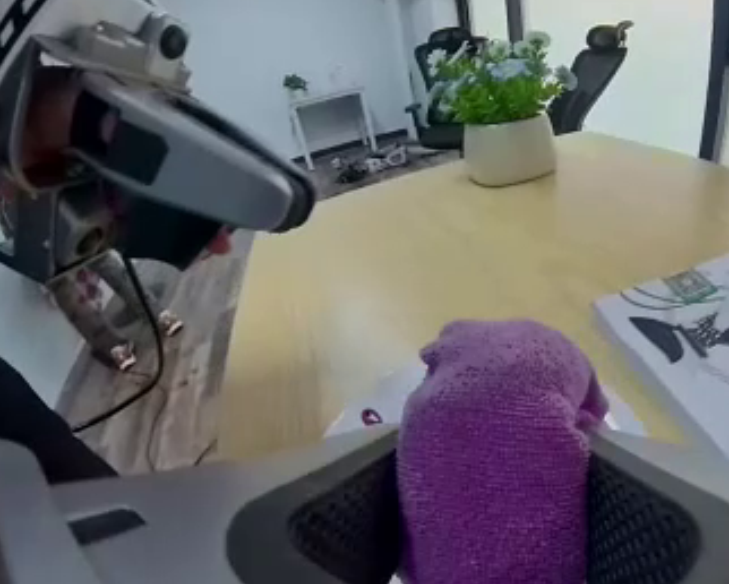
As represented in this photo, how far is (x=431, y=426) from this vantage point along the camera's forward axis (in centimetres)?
7.6

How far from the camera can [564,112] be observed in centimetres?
138.0

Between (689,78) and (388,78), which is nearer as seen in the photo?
(689,78)

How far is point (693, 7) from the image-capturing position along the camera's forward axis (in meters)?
0.715

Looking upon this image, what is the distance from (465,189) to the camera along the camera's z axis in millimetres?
422

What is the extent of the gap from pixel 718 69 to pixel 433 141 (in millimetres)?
1709

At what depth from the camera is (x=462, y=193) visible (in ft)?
1.349

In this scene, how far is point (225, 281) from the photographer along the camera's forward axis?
225.6 cm

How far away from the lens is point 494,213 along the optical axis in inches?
13.26

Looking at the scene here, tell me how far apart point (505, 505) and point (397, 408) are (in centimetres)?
11.9

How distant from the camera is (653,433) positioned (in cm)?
11.2

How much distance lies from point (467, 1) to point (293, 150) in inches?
97.65

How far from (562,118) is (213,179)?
182.8 cm

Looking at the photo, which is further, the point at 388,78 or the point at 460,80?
the point at 388,78

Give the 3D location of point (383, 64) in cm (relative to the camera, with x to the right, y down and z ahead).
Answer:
(6.0, -255.6, 351.3)

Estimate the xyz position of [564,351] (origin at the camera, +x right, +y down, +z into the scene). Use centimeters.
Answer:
(5.5, 1.8, 8.5)

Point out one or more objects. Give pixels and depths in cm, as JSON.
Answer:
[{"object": "cloth", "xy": [494, 442], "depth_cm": 6.7}]
